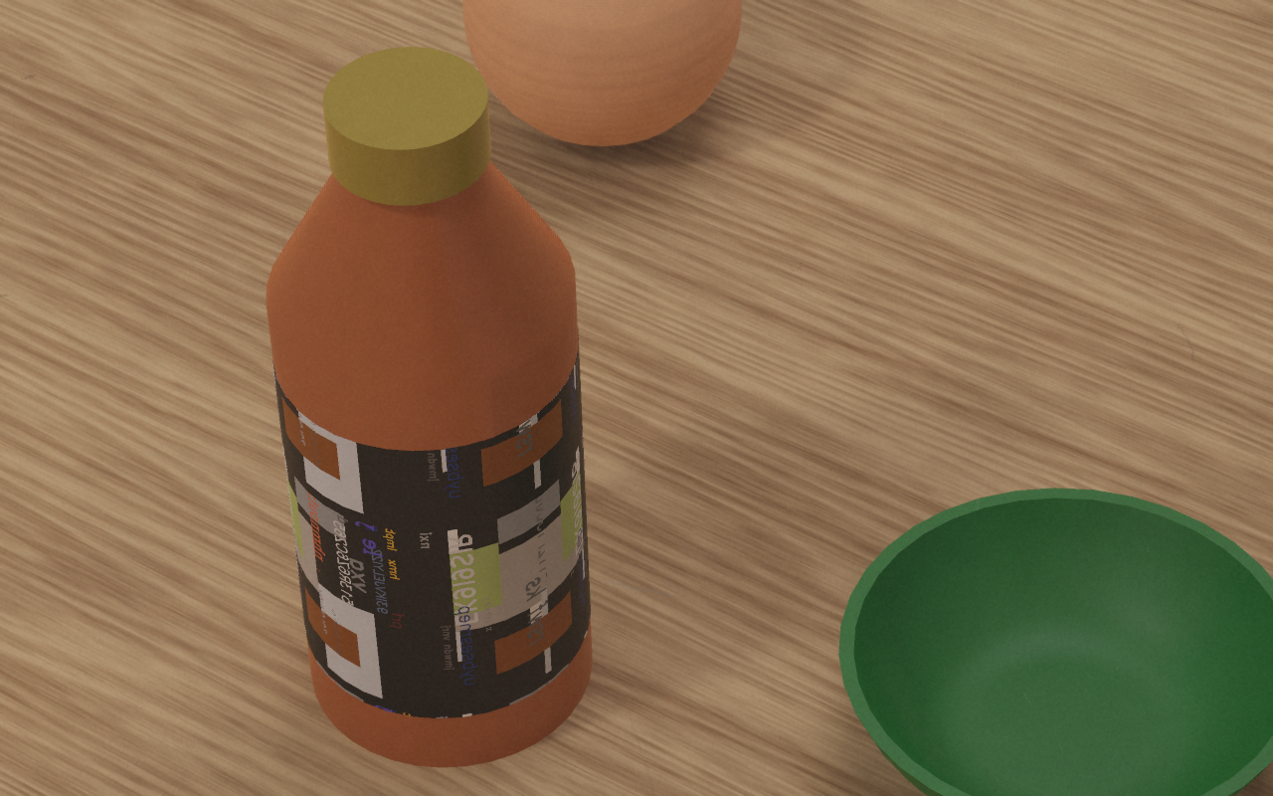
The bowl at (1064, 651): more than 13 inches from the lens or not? yes
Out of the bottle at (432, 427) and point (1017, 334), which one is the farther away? point (1017, 334)
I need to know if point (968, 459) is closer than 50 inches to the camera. yes
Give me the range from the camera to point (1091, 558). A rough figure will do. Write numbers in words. thirty inches
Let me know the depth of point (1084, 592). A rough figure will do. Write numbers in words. thirty inches
